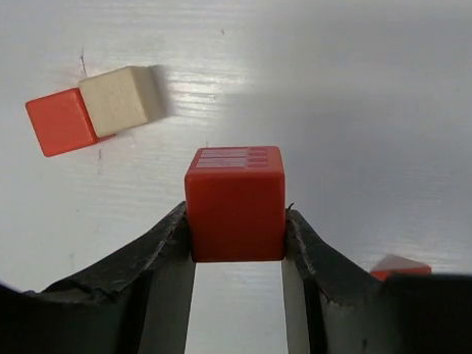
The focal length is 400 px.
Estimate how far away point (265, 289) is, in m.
0.253
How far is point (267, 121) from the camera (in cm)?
23.0
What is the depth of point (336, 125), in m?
0.230
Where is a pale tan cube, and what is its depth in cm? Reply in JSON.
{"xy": [123, 100], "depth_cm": 20.0}
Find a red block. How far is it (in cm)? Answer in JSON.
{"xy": [59, 117], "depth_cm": 20.2}
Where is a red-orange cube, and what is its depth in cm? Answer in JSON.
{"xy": [233, 184], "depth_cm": 12.5}
